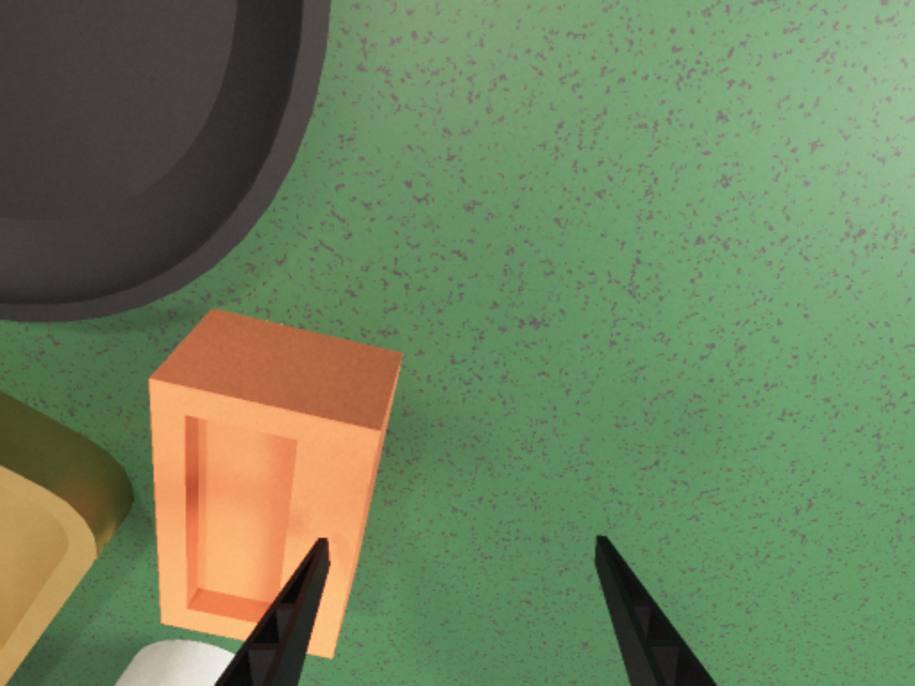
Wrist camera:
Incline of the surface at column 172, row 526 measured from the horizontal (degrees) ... 0
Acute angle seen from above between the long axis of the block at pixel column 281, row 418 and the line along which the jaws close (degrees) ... 76
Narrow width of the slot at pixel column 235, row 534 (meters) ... 0.026
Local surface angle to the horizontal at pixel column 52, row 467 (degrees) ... 90
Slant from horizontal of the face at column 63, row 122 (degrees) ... 0
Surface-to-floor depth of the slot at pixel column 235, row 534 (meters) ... 0.007
